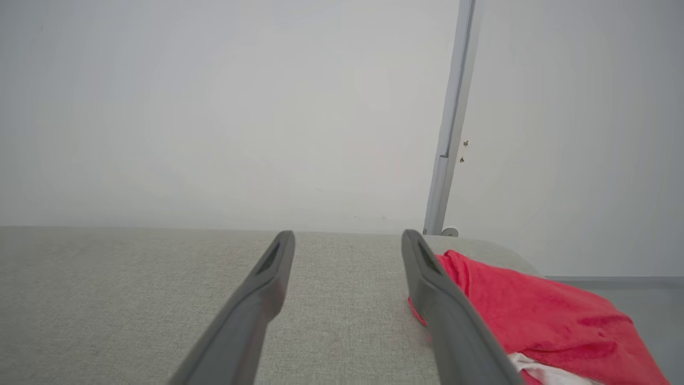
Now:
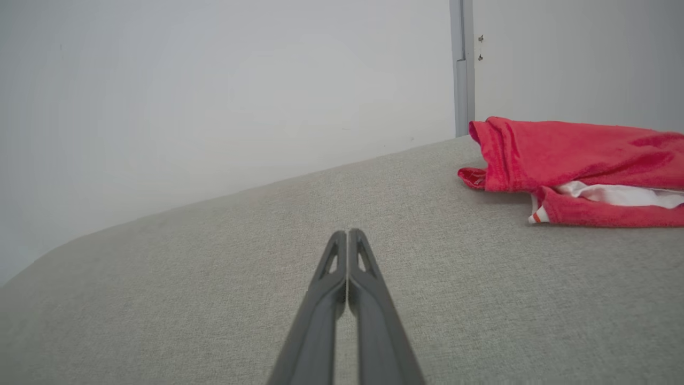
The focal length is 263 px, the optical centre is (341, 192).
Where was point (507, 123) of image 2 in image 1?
[465, 263]
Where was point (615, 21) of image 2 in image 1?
[587, 159]
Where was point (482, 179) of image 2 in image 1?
hidden
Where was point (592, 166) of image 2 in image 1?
[537, 343]
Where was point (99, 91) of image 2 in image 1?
[70, 80]
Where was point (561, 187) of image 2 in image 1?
[507, 356]
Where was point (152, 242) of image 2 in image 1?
[57, 276]
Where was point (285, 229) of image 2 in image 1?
[207, 314]
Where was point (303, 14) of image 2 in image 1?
[305, 74]
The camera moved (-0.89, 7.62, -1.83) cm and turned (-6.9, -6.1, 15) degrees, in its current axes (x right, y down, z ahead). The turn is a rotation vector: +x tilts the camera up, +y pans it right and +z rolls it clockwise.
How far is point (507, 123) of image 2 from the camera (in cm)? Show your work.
Match in image 1: (465, 263)
Lens distortion: small
Corrected for the turn = (465, 263) rotated by (6.9, 6.1, -15) degrees = (509, 194)
Disparity in y = 194 - 123 = 71 px
Pixels from centre = 194 - 192 = 2 px
Depth = (focal length · move down - pixels from centre · move ahead) / disparity = (263 · 7.62 - 2 · (-1.83)) / 71 = (2004.06 - (-3.66)) / 71 = 2007.72 / 71 = 28.3 cm
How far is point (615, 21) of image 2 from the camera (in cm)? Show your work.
Match in image 1: (587, 159)
Lens distortion: too large to triangulate
Depth by eye ≈ 53.7 cm
